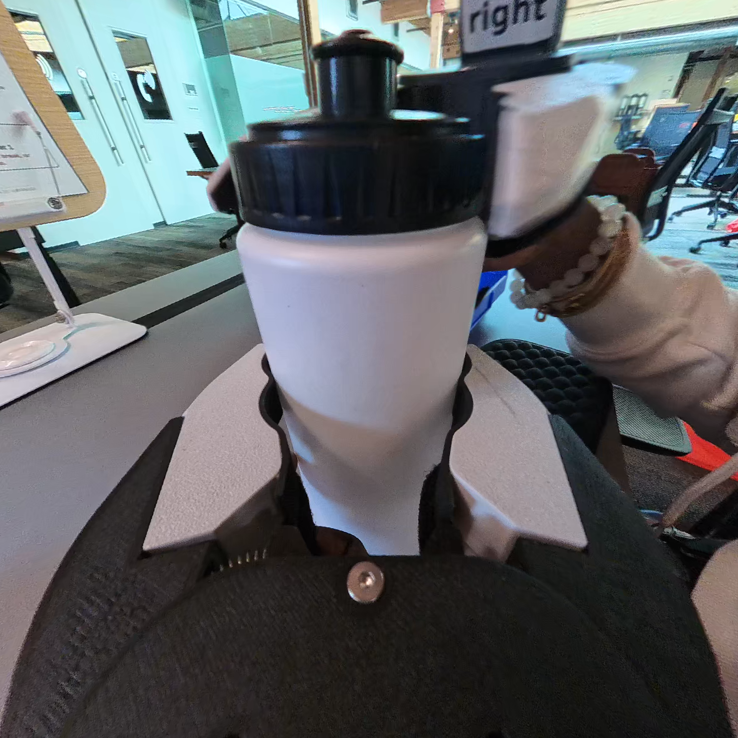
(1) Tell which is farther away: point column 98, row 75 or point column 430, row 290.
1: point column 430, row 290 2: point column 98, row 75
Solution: 2
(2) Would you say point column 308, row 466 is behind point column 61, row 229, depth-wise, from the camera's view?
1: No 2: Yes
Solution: 1
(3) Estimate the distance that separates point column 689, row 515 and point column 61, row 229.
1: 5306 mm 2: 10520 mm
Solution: 1
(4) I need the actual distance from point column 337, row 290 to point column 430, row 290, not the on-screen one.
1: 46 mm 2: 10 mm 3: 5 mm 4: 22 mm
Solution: 4
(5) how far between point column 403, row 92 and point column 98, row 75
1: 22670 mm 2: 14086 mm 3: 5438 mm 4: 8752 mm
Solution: 3
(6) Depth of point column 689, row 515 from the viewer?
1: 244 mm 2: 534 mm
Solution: 2
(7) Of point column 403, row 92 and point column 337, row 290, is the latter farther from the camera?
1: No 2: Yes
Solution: 1
